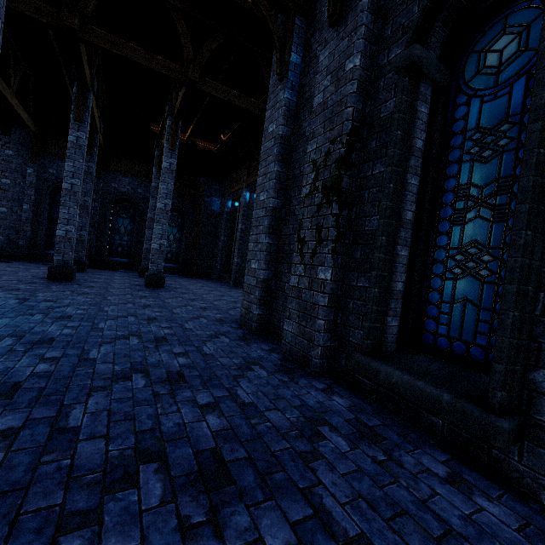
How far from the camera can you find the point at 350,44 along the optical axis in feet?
12.7

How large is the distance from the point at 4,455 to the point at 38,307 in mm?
4861

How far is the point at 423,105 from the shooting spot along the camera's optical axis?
3.12 meters

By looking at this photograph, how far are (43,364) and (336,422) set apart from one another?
3.30 m

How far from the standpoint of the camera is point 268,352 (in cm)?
460

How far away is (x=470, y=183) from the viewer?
2996 mm

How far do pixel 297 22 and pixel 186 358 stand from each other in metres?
6.73

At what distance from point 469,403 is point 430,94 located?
3267 millimetres

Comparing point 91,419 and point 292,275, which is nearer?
point 91,419

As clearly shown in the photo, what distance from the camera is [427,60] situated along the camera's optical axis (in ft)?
9.94

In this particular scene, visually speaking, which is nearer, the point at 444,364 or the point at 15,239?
the point at 444,364

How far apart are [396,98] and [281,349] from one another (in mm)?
3838

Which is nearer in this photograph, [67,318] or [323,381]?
[323,381]

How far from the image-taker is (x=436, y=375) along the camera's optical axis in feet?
8.64

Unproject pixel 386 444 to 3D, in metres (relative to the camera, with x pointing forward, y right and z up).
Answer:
(2.42, 1.01, -1.53)

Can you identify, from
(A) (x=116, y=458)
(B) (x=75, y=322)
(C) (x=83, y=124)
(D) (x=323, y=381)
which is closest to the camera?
(A) (x=116, y=458)

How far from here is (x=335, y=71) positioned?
4113 millimetres

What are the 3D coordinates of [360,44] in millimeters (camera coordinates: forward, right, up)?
(3744, 1211, 3130)

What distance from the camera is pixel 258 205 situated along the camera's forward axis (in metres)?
6.05

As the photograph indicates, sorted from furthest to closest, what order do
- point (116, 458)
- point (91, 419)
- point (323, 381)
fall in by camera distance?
1. point (323, 381)
2. point (91, 419)
3. point (116, 458)

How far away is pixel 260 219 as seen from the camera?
591cm

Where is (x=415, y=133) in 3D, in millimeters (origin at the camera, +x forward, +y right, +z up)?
(3105, 1626, 1587)

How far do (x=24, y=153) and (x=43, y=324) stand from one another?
15.5 meters
